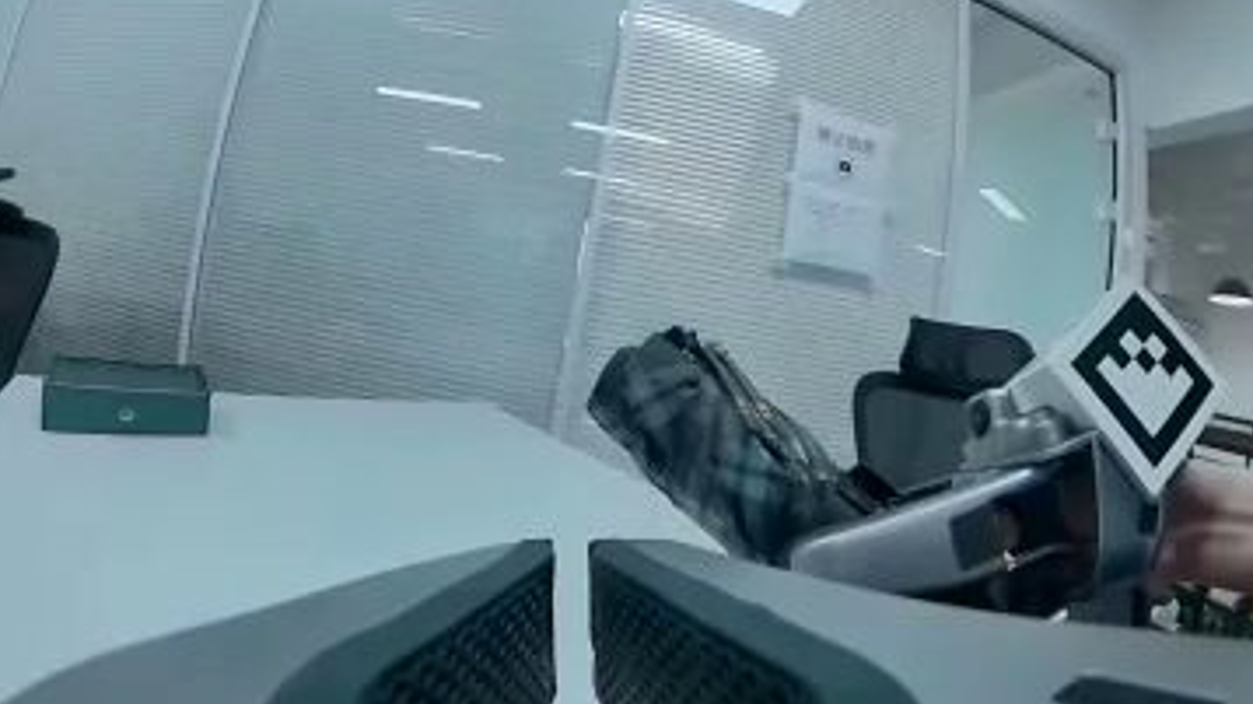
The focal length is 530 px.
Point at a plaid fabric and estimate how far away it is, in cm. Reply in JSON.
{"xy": [726, 457], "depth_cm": 18.8}
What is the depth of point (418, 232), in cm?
135.2
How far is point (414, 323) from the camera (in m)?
1.352
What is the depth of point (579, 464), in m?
0.930
